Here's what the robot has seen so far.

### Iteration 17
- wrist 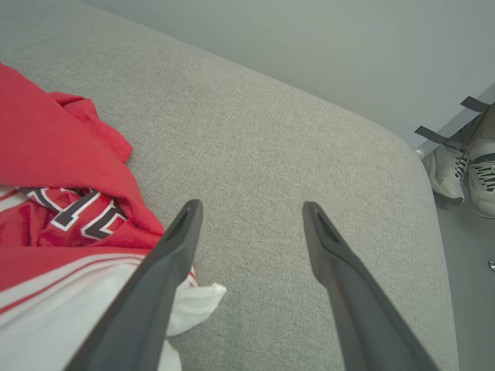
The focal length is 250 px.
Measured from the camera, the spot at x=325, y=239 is 3.4 inches away.
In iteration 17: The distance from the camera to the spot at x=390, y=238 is 10.6 inches.
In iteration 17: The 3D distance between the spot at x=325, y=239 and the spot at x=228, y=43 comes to 21.5 inches.

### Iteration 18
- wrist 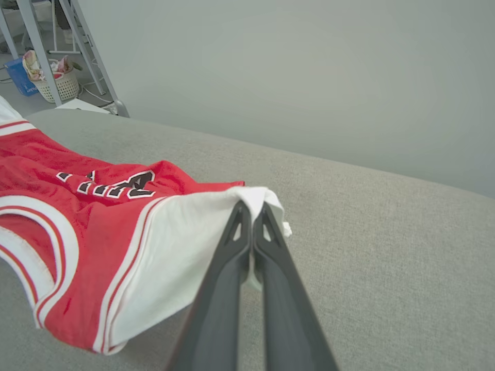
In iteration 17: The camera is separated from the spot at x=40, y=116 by 7.1 inches.
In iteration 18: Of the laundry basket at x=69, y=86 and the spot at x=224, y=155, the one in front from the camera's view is the spot at x=224, y=155.
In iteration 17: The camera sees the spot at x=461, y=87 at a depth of 17.7 inches.
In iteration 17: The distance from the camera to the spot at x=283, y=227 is 9.2 inches.
